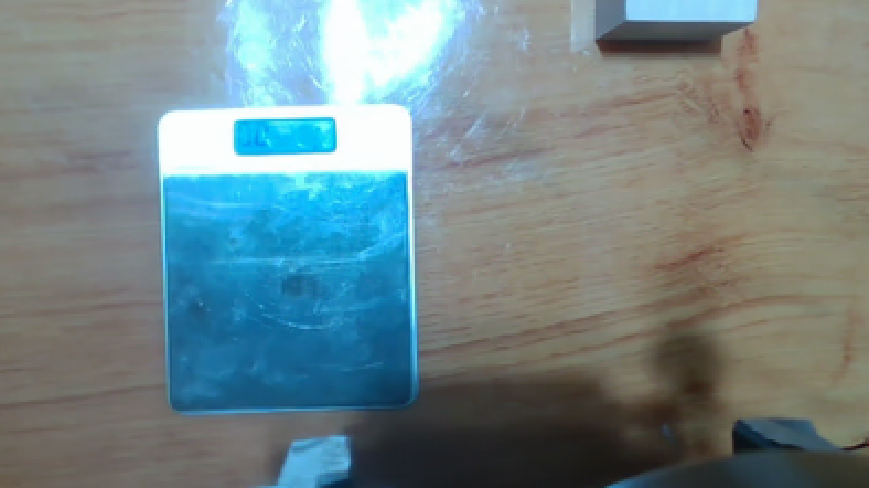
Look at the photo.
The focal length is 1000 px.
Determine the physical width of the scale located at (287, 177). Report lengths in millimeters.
103 millimeters
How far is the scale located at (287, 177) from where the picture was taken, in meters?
0.414 meters
